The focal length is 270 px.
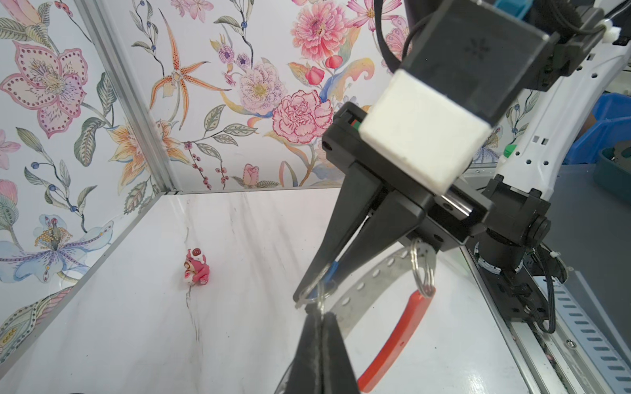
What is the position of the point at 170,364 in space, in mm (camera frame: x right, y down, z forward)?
(-202, 219, 394)

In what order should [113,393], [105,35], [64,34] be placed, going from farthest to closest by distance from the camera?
[105,35] → [64,34] → [113,393]

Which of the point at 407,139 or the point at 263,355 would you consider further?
the point at 263,355

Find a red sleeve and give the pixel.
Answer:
[393, 342]

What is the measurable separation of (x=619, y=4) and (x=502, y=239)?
11.62 inches

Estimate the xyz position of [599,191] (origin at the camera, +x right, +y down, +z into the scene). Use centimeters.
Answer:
(62.3, -1.1, 57.1)

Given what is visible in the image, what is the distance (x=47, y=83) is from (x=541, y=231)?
869mm

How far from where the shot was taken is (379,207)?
0.141m

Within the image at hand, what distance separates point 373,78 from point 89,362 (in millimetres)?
699

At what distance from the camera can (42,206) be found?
0.507 m

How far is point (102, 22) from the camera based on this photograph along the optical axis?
0.565 m

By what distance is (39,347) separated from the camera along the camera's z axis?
0.434 metres

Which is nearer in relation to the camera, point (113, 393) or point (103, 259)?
point (113, 393)

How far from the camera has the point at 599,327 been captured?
0.368m

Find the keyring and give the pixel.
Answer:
(369, 280)

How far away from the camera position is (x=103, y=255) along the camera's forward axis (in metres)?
0.592

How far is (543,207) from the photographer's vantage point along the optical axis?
0.360m

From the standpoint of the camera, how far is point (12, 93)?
0.452 meters

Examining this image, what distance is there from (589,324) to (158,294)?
2.184ft
